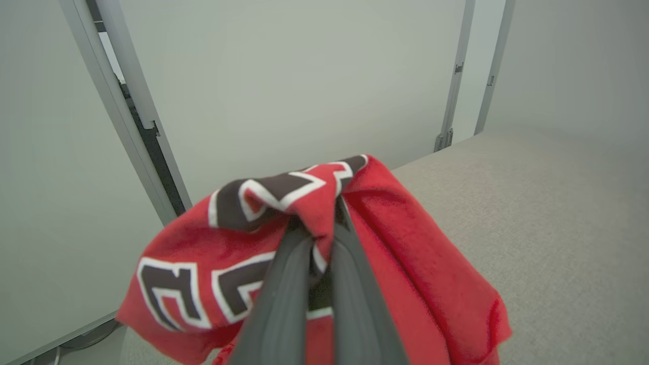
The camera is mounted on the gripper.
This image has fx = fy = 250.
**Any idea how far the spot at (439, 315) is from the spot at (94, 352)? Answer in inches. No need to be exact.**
35 in

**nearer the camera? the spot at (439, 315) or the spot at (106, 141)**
the spot at (439, 315)

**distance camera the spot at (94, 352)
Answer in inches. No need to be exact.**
23 in

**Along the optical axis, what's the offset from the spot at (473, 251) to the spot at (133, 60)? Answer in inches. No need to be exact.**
4 in

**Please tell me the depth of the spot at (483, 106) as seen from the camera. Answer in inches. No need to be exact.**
37 in

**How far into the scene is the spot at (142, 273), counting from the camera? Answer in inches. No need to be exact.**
3 in

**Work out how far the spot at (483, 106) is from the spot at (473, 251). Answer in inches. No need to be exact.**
33 in

